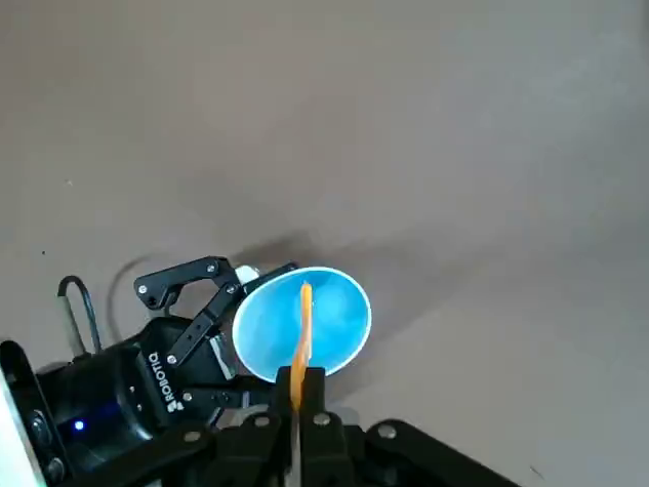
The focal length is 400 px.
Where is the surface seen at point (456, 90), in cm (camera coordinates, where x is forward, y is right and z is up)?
(29.3, 9.8, 11.4)

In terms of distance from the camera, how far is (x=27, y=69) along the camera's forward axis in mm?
368

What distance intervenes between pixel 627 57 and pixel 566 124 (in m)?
0.057

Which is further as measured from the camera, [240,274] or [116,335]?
[116,335]

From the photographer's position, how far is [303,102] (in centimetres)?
31.7

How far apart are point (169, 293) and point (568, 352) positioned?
0.286m

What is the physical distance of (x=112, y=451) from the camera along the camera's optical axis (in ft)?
0.783

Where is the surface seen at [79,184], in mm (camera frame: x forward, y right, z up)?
(361, -224, 54)

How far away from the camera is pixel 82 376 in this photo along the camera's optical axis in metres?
0.245

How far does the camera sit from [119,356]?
254mm

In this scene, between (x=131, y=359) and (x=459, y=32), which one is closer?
(x=131, y=359)

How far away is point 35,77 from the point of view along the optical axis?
366 millimetres

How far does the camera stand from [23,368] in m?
0.205

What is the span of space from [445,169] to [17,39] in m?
0.404

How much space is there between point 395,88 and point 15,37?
35.4cm

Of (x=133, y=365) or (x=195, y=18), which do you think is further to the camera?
(x=195, y=18)

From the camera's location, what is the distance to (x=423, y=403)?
30.7cm
